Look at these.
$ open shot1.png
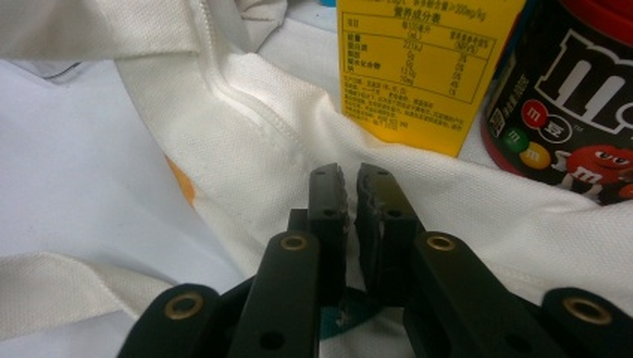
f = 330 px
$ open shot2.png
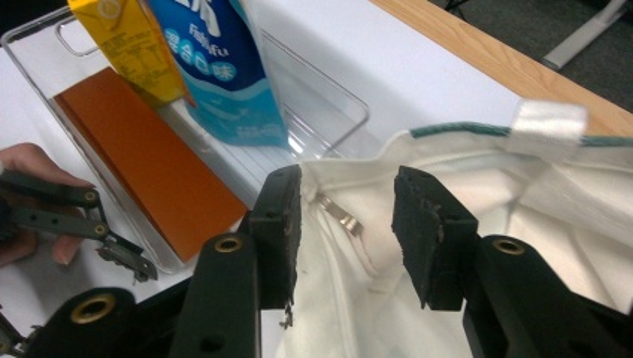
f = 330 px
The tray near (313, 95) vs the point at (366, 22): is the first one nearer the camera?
Yes.
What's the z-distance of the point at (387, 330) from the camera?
218 millimeters.
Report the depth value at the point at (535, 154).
146 millimeters.
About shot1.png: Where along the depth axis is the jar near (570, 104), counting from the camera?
88 millimeters.
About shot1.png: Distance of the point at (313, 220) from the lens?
68 millimeters.
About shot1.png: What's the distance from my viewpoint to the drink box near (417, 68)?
86 millimeters.
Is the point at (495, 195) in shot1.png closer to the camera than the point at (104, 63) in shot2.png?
Yes.
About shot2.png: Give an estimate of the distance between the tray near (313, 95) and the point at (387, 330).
217 millimeters.
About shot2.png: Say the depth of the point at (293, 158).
287 millimeters.
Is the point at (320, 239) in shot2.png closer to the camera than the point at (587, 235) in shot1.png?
No.
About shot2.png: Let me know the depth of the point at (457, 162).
177 millimeters.
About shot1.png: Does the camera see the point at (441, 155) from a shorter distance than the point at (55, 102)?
Yes.
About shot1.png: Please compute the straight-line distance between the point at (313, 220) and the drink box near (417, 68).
50 millimeters.
